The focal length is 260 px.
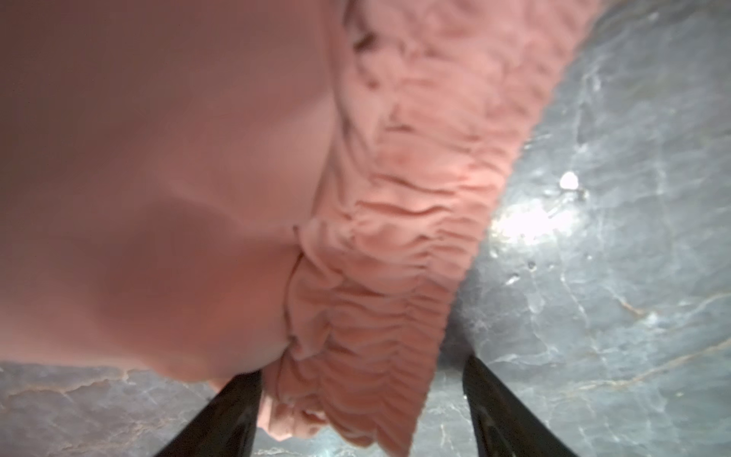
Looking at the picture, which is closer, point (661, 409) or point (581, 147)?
point (581, 147)

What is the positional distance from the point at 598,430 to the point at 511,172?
11.0 cm

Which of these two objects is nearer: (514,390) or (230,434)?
(230,434)

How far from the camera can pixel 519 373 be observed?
95 mm

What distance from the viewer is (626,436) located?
102mm

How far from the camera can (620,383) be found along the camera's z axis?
0.092 metres

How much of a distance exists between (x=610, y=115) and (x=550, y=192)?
2.0 cm

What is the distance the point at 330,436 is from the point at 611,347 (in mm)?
117

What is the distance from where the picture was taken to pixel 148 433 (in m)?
0.134

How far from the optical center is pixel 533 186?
70 millimetres

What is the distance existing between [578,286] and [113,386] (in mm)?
197

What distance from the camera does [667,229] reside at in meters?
0.071

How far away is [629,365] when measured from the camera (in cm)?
8.9

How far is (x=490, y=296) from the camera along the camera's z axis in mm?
84

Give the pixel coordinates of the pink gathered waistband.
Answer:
(395, 277)

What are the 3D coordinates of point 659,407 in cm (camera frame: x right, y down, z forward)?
(11.0, 6.2, 9.5)

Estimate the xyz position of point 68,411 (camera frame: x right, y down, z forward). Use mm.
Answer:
(-152, 90, 133)

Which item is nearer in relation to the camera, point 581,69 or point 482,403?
point 581,69
